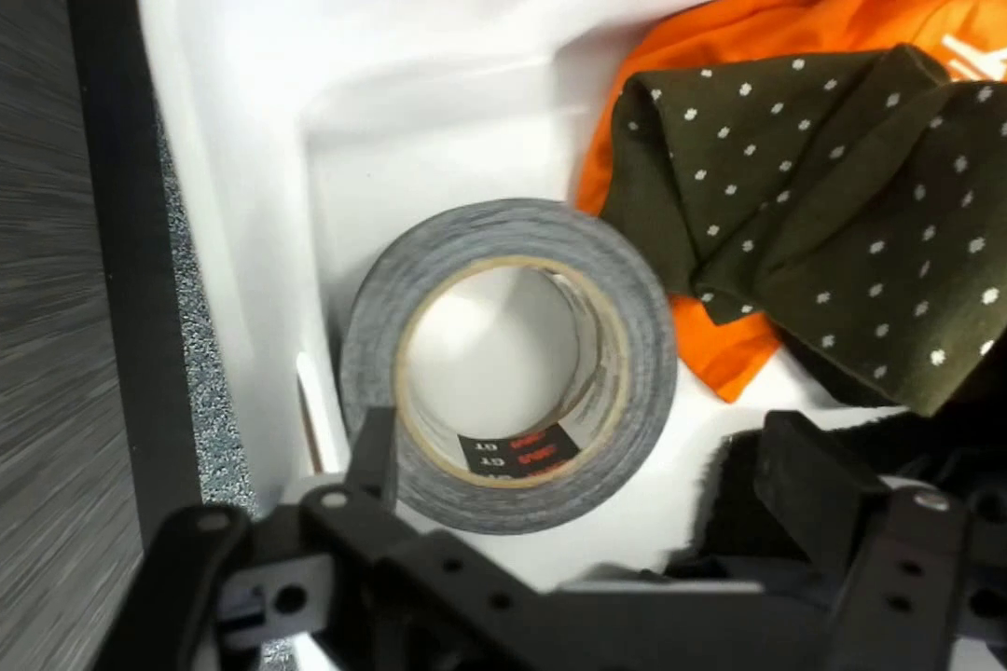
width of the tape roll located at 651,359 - 11 centimeters
